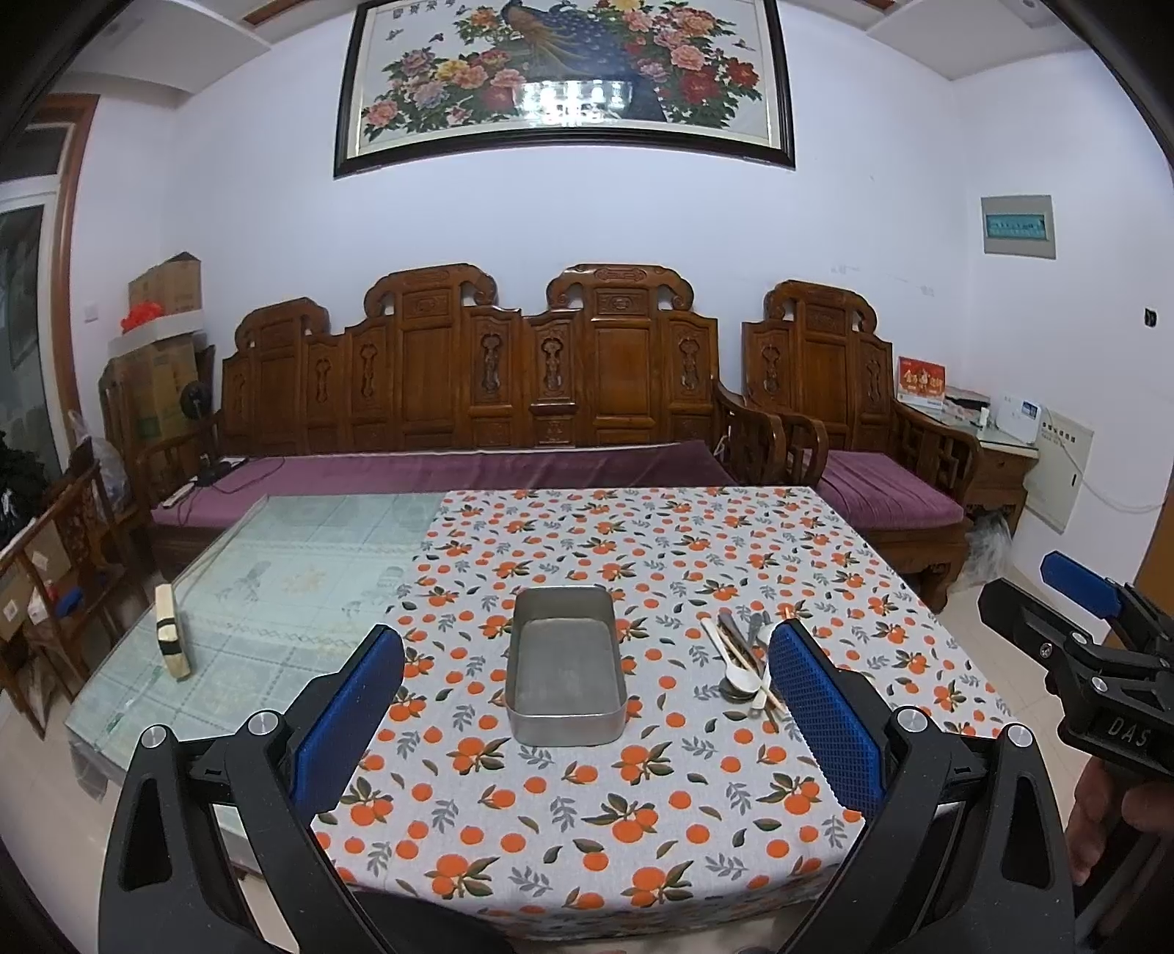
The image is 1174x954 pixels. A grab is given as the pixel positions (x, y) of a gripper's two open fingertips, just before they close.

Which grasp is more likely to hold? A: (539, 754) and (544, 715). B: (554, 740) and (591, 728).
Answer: A

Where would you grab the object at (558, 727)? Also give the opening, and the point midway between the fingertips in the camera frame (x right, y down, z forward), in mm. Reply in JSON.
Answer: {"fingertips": [[586, 713], [621, 750]], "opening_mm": 59, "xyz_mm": [17, 230, 406]}

